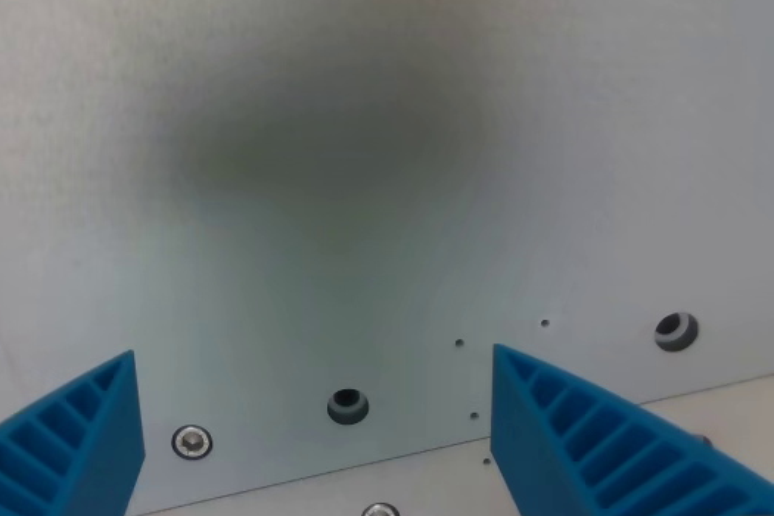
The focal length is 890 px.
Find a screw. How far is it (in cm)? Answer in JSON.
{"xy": [192, 441], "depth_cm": 38.6}
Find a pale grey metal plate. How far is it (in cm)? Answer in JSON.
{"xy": [317, 133], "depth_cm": 32.5}
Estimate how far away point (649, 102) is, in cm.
32.5
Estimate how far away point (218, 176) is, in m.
0.33
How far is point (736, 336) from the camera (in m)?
0.37
